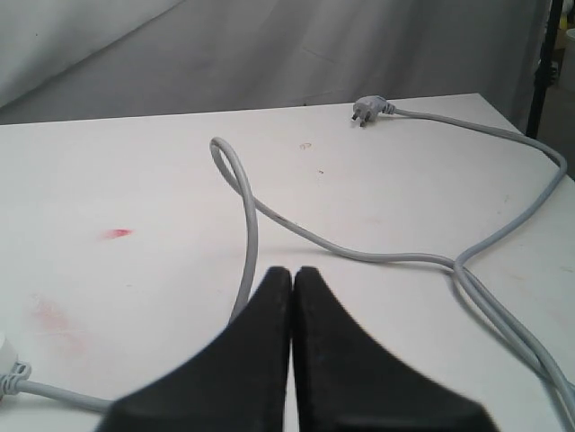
Q: Report the depth value at the spot at (349, 207). In millimetres, please. Reply in plain English.
A: The z-distance from the camera to the spot at (349, 207) is 461 mm.
Q: Report the depth value at the spot at (195, 288). In millimetres, please. Reply in plain English.
A: The z-distance from the camera to the spot at (195, 288) is 375 mm.
Q: Report the depth value at the plug at pixel (368, 110). In millimetres, please. Reply in plain English.
A: The z-distance from the camera to the plug at pixel (368, 110) is 605 mm.
